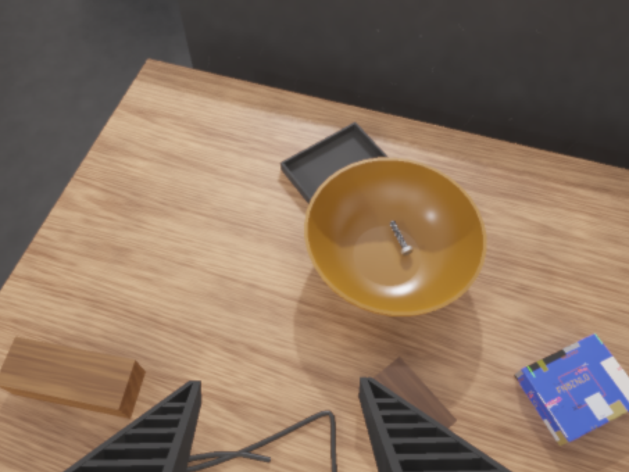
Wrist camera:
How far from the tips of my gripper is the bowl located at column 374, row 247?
approx. 14.2 in
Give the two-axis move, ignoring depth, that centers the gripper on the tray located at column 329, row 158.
right: 2.2 in, up: 1.5 in
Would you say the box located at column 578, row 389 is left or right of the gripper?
right
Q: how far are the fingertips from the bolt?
approx. 14.3 in
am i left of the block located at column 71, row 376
no
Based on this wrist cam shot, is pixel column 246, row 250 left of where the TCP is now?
yes
